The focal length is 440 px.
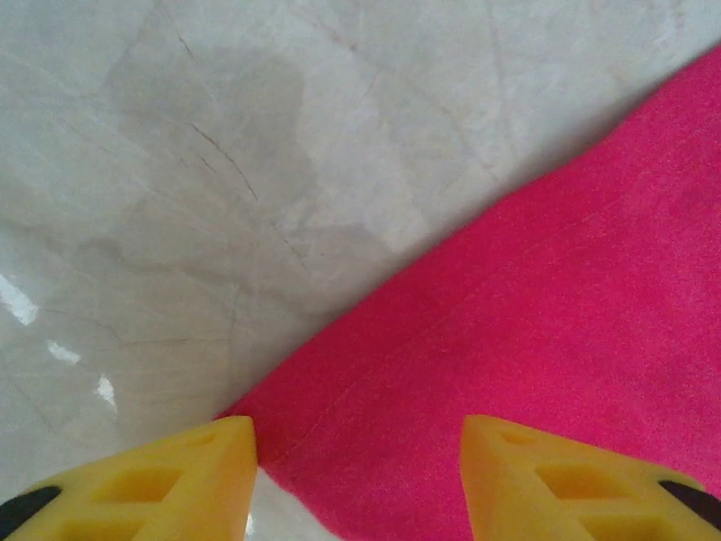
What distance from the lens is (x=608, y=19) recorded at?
92mm

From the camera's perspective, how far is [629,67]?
0.316 feet

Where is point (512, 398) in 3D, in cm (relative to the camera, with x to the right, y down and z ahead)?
(4.0, 3.2, 11.2)

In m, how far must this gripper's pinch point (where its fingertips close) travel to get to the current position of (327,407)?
0.01

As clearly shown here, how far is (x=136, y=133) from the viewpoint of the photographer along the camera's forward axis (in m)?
0.07

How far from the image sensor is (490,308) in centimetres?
10.3

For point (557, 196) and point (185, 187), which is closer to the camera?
point (185, 187)

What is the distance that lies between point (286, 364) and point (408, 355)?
0.090 ft

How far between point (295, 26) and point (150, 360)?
68mm

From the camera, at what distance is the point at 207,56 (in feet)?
0.24

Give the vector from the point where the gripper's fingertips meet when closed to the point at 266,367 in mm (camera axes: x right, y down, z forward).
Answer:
(-19, -15, 2)

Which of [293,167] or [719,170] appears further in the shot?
[719,170]

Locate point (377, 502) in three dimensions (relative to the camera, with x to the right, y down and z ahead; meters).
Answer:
(0.006, 0.057, 0.109)

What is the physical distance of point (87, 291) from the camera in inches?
3.13

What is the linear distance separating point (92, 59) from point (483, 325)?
0.303 ft

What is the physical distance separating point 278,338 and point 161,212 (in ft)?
0.11

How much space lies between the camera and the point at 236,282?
8.7cm

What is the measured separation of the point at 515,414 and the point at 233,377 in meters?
0.07

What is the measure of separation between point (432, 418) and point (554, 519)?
0.171 ft

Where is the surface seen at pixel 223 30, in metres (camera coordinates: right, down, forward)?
(-0.022, -0.040, 0.073)

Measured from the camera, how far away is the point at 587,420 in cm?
12.3

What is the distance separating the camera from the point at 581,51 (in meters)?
0.09

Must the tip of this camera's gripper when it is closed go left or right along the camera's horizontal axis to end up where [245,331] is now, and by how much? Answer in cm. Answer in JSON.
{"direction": "left", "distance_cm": 2.3}

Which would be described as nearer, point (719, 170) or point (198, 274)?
point (198, 274)

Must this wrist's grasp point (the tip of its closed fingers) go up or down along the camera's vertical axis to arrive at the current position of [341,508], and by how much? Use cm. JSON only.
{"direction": "down", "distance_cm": 2.3}
